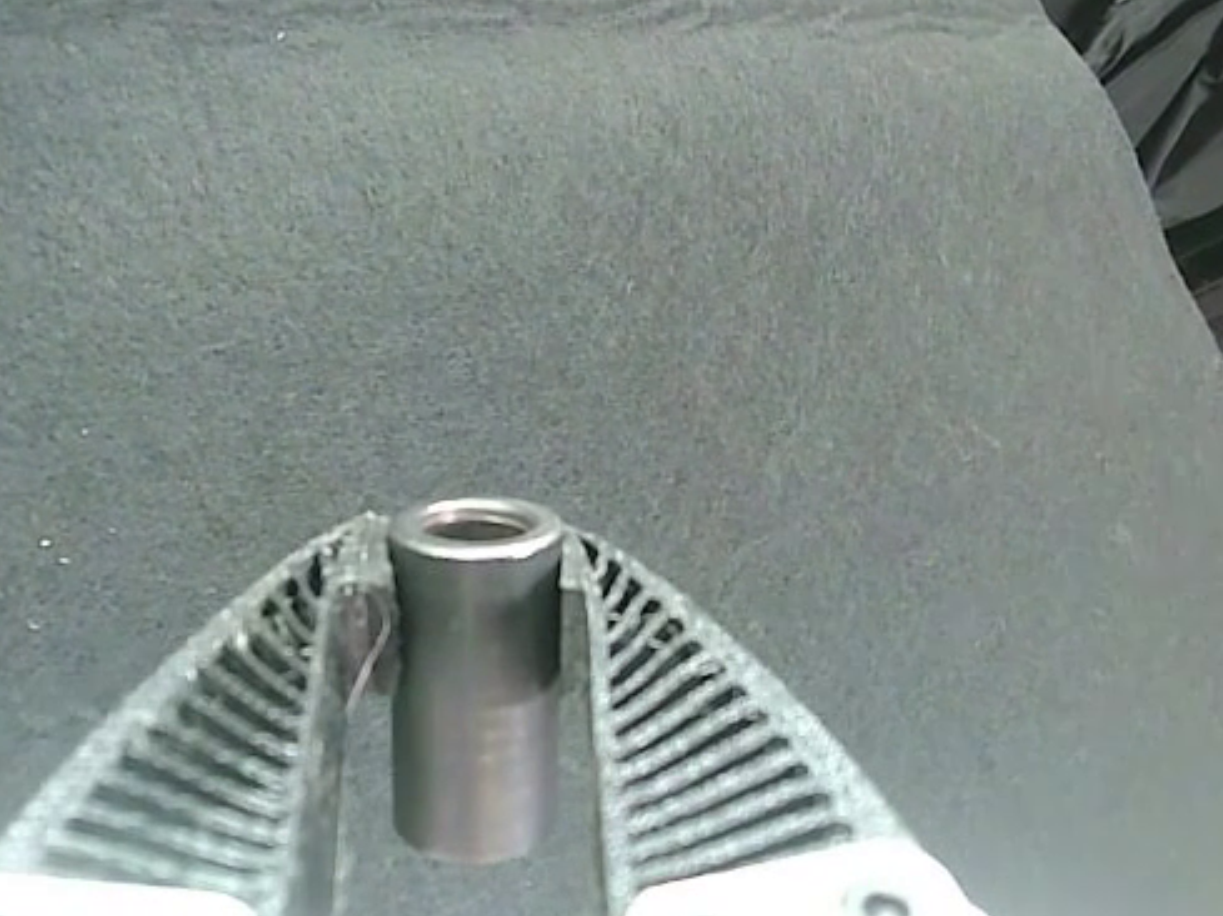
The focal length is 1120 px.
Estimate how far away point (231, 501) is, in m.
0.20
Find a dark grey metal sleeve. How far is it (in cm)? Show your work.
Location: (473, 671)
Edge pixels: (477, 499), (477, 862)
Size in pixels = 862 - 499 = 363 px
True size ≈ 4.2 cm
Depth = focal length * true size / size in pixels = 1120 * 4.2 / 363 = 13.0 cm
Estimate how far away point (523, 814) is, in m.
0.13
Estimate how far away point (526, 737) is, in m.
0.13
